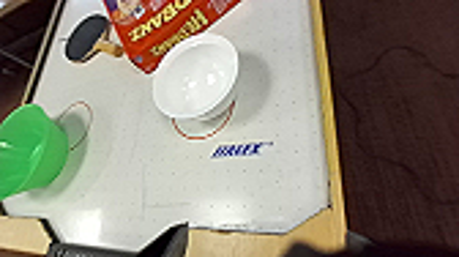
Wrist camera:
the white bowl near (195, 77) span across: 0.14 meters
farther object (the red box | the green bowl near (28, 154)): the green bowl
